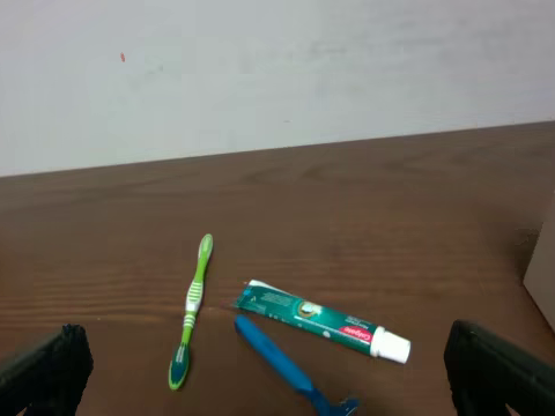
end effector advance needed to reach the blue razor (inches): 6
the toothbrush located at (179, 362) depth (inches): 11
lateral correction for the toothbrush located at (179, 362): left
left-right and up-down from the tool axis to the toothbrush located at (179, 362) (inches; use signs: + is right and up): -2, -6
